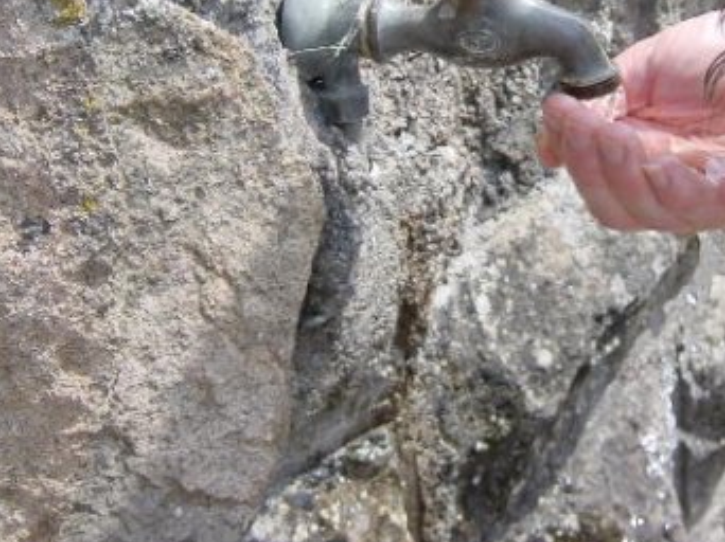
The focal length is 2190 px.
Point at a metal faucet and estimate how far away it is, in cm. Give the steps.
Position in the image: (441, 26)
Edges: (280, 39), (577, 17)
Size in pixels = sqrt((577 - 280)^2 + (39 - 17)^2) = 298 px
Physical size: about 11.1 cm
Distance = focal length * physical size / size in pixels = 2190 * 11.1 / 298 = 81.6 cm
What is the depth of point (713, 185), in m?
0.920
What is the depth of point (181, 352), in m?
0.799
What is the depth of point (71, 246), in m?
0.758
